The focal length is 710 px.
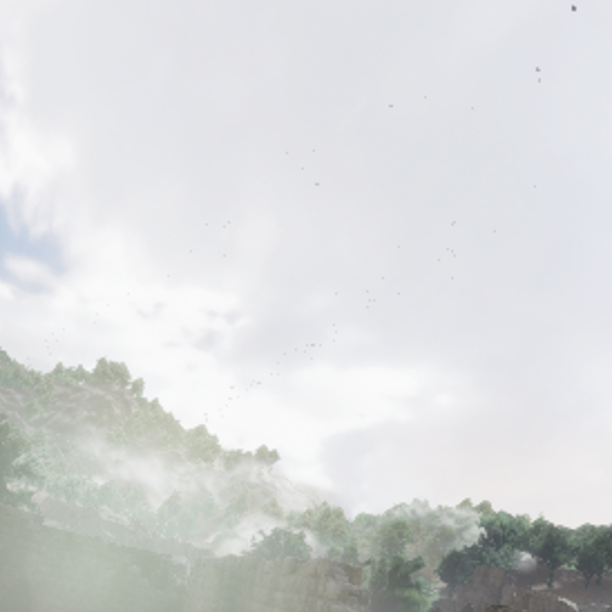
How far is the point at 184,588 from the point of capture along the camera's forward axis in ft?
95.5

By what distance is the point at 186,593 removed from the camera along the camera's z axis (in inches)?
1078

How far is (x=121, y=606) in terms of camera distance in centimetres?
2833

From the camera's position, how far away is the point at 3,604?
114 ft

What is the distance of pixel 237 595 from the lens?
20.2m

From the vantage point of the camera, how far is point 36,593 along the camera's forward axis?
27366 mm

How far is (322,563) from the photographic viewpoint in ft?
48.5

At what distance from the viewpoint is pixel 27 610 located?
3511 centimetres

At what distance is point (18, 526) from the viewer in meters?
28.1
